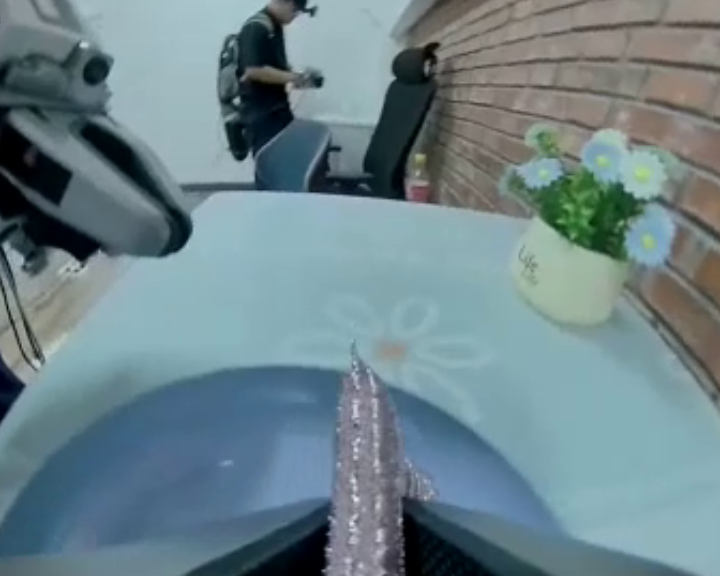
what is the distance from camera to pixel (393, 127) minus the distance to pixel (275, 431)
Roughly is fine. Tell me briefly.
by 49 inches
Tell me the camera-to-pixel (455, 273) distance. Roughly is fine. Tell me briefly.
Maybe 14 inches.
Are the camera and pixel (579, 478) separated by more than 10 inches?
nope
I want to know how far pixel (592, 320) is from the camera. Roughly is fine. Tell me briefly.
11 inches from the camera.
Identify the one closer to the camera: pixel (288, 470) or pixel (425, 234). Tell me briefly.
Pixel (288, 470) is closer.
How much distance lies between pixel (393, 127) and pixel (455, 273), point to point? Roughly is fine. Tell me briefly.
Around 49 inches, point to point.
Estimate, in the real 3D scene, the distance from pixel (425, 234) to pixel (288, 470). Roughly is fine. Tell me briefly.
Close to 14 inches.
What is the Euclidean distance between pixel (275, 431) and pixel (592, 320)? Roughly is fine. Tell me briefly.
It's about 12 inches.
